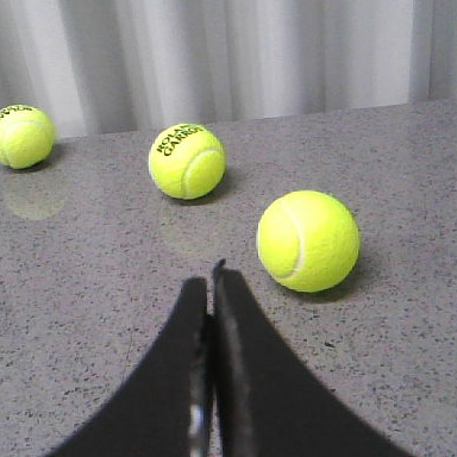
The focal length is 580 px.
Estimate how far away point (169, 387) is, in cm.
7.5
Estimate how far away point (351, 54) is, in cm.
67.2
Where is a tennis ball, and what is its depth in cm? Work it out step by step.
Pixel: (308, 239)
Edges: (257, 241), (358, 241)
Apparent size = 358 - 257 = 101 px
Real size ≈ 6.5 cm
Depth = focal length · real size / apparent size = 580 · 6.5 / 101 = 37.3 cm
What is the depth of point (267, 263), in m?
0.383
